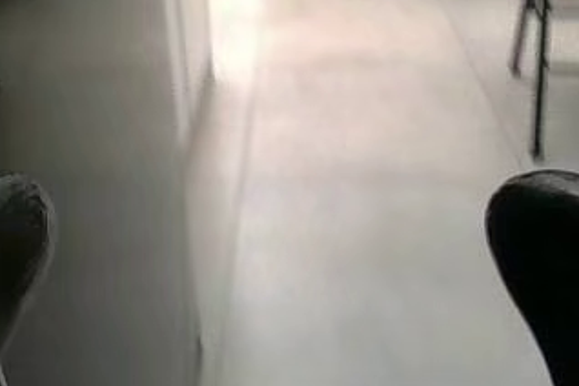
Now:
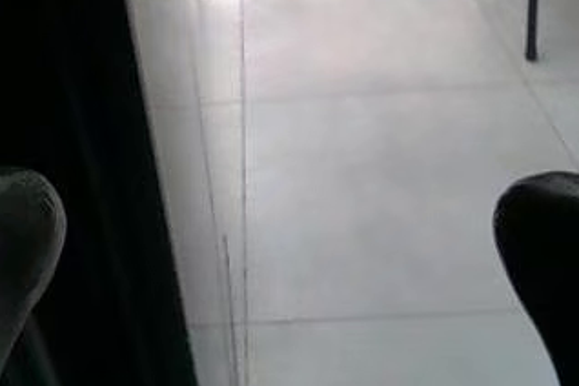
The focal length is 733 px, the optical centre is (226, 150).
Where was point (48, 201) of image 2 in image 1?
on the gripper
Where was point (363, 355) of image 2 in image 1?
out of view
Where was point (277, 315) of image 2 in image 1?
out of view
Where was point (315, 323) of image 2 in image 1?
out of view
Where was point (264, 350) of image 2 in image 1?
out of view
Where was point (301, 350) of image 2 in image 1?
out of view
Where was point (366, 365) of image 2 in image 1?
out of view
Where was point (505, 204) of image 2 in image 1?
on the gripper
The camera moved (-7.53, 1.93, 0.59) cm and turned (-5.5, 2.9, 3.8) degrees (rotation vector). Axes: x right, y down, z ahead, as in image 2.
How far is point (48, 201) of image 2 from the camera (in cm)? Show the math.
Match in image 1: it moves with the camera, so can't triangulate
Depth by eye: about 10.5 cm
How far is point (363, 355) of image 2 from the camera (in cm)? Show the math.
Match in image 1: out of view, so can't triangulate
Depth by eye: about 96.8 cm
